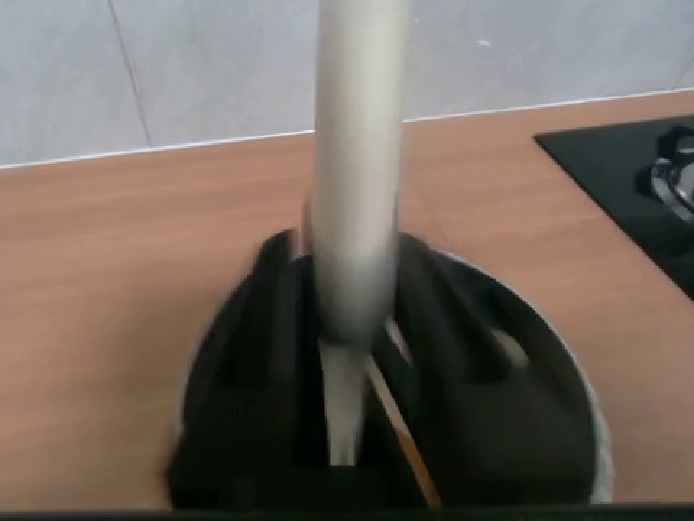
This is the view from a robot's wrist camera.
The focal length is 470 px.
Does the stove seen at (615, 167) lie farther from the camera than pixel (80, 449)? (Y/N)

Y

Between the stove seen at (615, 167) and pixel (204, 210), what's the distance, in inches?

20.8 inches

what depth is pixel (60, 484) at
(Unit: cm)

30.0 centimeters

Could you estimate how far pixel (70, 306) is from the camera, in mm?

401 millimeters

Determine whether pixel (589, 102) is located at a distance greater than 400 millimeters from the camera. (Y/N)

Y

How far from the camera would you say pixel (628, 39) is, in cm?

70.5 centimeters

